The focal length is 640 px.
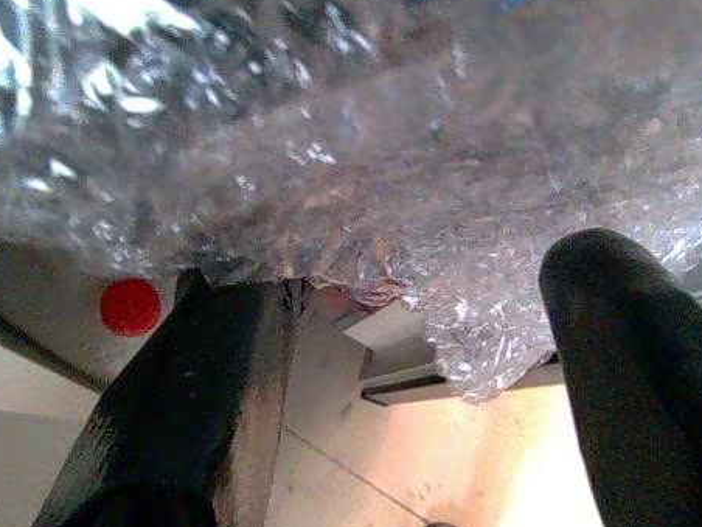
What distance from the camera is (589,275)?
9.0cm

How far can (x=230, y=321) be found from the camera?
0.247ft

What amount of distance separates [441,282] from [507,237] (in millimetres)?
20

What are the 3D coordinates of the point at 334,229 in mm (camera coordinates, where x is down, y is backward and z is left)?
(-5, -86, 2)

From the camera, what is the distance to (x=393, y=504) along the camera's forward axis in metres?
0.695

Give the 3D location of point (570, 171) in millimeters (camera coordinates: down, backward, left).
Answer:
(-14, -96, -34)

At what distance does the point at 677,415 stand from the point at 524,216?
5.1cm

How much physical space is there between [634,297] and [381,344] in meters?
0.572

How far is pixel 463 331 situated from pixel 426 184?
72mm

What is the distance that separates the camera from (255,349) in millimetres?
74

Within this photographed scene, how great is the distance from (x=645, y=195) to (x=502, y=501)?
2.236 feet

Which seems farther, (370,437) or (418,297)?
(370,437)

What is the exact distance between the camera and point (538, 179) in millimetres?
96

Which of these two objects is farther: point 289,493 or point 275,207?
point 289,493

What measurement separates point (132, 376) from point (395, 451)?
67.1cm

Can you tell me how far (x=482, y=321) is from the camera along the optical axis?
0.485ft

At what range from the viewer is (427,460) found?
713mm

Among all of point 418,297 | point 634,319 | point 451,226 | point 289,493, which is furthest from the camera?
point 289,493

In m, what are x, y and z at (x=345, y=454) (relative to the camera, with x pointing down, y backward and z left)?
(0.204, -0.694, 0.006)

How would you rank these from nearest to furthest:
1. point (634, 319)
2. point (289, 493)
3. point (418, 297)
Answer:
point (634, 319) → point (418, 297) → point (289, 493)

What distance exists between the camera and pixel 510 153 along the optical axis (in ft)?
0.283

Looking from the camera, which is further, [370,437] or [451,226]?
[370,437]

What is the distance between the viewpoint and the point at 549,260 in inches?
4.11
